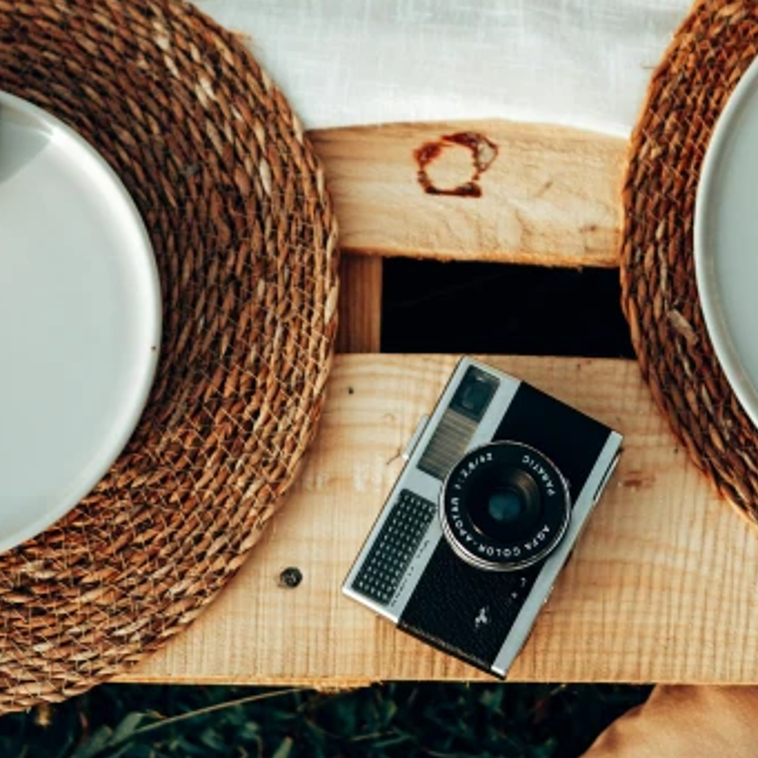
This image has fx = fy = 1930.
Across, is the camera lens bigger than 11 cm? nope
need distance the vintage film camera at (483, 516) to the camera lens at (505, 505)
Report lengths in cm. Reply in plain English. approx 1.1 cm
Please tell me how long the vintage film camera is. Report lengths in cm. Reply in plain English. Probably 11.5 cm.
